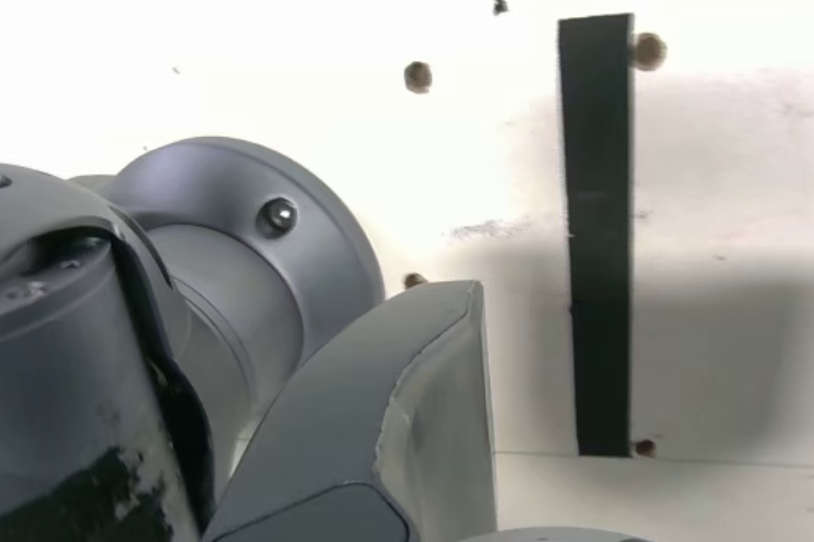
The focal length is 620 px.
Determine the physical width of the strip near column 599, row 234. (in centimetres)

Roughly 1.9 centimetres.

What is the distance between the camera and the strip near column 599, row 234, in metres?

Roughly 0.191 metres.

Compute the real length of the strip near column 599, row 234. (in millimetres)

Roughly 148 millimetres.

